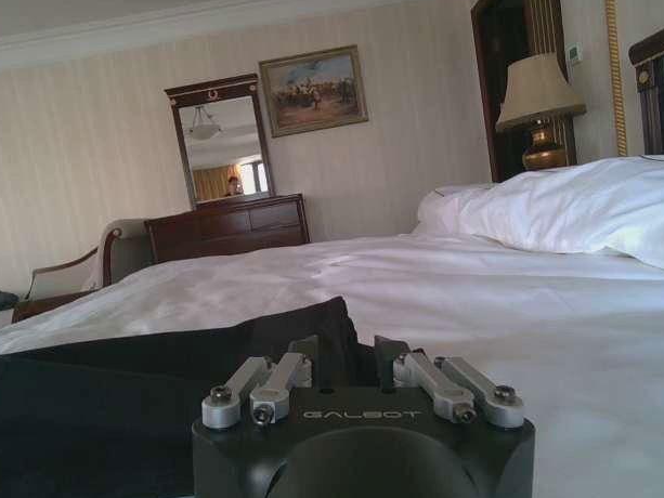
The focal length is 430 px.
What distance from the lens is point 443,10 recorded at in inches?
134.67

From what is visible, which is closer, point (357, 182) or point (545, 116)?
point (545, 116)

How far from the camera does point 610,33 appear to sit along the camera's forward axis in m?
1.932

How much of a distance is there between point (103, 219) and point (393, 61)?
2.732m

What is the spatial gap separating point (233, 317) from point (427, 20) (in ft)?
11.721

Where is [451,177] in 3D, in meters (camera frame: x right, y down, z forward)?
(0.990, -0.597, 3.541)

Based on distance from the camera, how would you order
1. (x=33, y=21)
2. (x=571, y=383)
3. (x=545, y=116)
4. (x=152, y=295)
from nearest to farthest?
1. (x=571, y=383)
2. (x=152, y=295)
3. (x=545, y=116)
4. (x=33, y=21)

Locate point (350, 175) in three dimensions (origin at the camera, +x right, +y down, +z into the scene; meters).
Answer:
(0.153, -0.604, 3.533)

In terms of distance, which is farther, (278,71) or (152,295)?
(278,71)

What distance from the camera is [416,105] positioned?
348.8cm

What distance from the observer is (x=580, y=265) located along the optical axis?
1.680 feet

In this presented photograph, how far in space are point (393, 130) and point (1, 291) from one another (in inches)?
132.37

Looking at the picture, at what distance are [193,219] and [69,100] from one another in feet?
5.121

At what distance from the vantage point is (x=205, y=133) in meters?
3.428

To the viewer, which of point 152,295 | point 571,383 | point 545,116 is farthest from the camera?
point 545,116

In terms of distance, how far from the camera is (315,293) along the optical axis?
63.1cm

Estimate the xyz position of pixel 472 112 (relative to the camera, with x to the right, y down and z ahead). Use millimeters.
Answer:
(1156, -1125, 3498)

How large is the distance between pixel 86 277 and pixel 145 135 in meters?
1.260

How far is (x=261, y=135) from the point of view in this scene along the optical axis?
343.4cm

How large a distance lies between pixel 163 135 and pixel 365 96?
1.692m

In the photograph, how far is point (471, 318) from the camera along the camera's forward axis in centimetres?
42.5

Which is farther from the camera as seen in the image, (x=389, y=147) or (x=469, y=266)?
(x=389, y=147)

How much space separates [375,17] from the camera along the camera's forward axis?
3.418m
